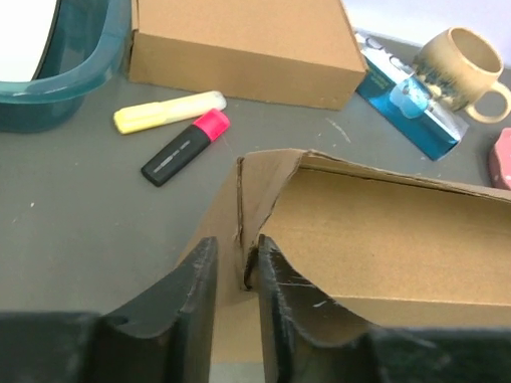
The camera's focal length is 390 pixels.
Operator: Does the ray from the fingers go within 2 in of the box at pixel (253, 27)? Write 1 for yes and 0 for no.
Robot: 0
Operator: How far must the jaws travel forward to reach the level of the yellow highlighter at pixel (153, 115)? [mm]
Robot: Approximately 218 mm
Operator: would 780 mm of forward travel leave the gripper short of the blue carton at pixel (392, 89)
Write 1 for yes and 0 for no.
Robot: 0
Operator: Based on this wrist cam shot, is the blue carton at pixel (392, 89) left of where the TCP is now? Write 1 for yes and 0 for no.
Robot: 0
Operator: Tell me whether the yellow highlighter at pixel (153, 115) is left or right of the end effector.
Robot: Left
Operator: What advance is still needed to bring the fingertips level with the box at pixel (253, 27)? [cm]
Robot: Approximately 31.9 cm
